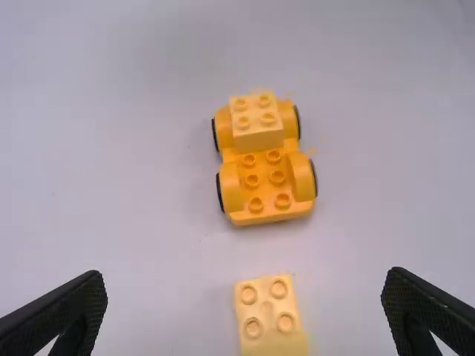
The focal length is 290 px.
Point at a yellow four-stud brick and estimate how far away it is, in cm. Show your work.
Location: (270, 340)
Opposite edges: (238, 322), (299, 314)
Apparent span = √((299 - 238)² + (322 - 314)²) = 62 px
Actual span ≈ 3.1 cm
Distance = focal length · actual span / apparent span = 290 · 3.1 / 62 = 14.5 cm
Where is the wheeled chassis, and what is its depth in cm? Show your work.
Location: (265, 170)
Opposite edges: (220, 163), (301, 151)
Apparent span = √((301 - 220)² + (163 - 151)²) = 82 px
Actual span ≈ 5.1 cm
Distance = focal length · actual span / apparent span = 290 · 5.1 / 82 = 18.0 cm
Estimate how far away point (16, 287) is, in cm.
18.3
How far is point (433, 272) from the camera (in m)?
0.163
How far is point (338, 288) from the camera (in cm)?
16.4
